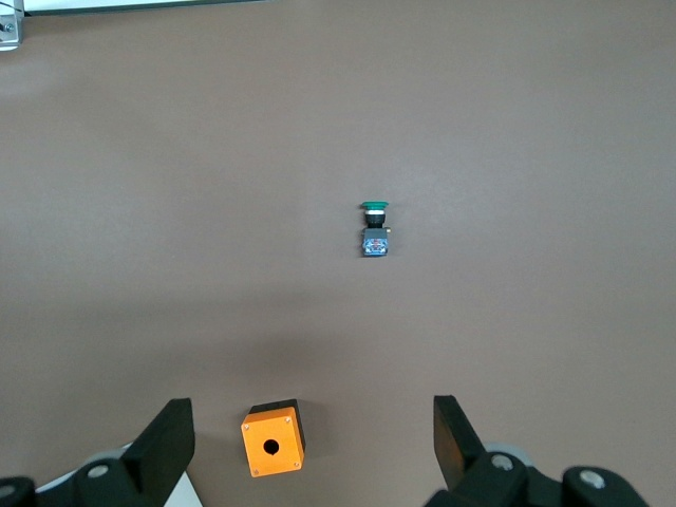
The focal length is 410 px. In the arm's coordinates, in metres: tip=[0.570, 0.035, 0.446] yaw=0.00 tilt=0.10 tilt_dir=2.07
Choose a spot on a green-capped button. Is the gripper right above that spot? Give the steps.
Green-capped button: pixel (375, 227)
Where the gripper would land: (345, 286)
Error right in the picture ≈ 0.045 m
Error up in the picture ≈ 0.087 m
Picture right, in the arm's axes = (cos(yaw), sin(yaw)) = (cos(0.00), sin(0.00)) = (1.000, 0.000)
Picture up, in the arm's axes = (-sin(yaw), cos(yaw)) = (0.000, 1.000)
Move = error right × picture right + error up × picture up = 0.045 × (1.000, 0.000) + 0.087 × (0.000, 1.000) = (0.045, 0.087) m
New position = tip + move = (0.570, 0.035) + (0.045, 0.087) = (0.615, 0.122) m
Length of the move = √(0.045² + 0.087²) = 0.098 m
Lined up (within 0.02 m)? 0.098 ≥ 0.02, so no
